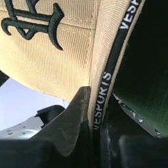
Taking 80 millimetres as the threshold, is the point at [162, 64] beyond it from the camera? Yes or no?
yes
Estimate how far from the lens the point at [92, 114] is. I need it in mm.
approximately 99 millimetres
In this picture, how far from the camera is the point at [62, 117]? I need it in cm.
approximately 10.1 centimetres
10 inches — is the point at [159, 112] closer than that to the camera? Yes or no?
yes
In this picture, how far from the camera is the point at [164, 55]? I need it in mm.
approximately 150 millimetres
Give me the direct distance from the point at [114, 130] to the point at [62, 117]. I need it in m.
approximately 0.022 metres
